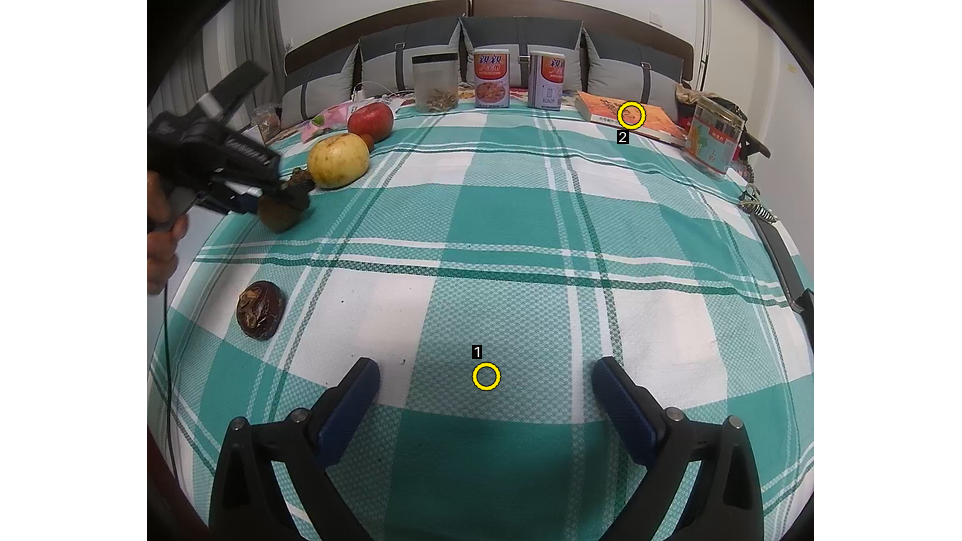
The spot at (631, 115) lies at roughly thirty-four centimetres from the camera.
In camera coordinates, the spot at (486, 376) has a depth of eleven centimetres.
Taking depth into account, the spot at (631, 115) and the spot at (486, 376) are fifty centimetres apart.
